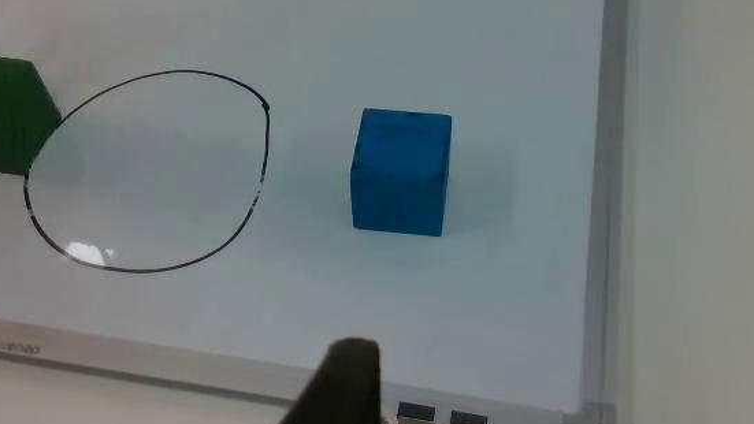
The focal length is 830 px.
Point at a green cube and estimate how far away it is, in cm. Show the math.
Location: (21, 115)
Endpoints: (20, 60), (20, 174)
Apparent size = 174 - 60 = 114 px
Real size ≈ 7.1 cm
Depth = focal length · real size / apparent size = 830 · 7.1 / 114 = 51.7 cm
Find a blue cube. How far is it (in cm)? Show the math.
Location: (404, 148)
Endpoints: (393, 232), (405, 112)
Apparent size = √((405 - 393)² + (232 - 112)²) = 121 px
Real size ≈ 6.8 cm
Depth = focal length · real size / apparent size = 830 · 6.8 / 121 = 46.6 cm
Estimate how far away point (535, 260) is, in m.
0.459
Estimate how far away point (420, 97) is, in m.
0.543
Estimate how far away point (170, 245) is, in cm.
46.8
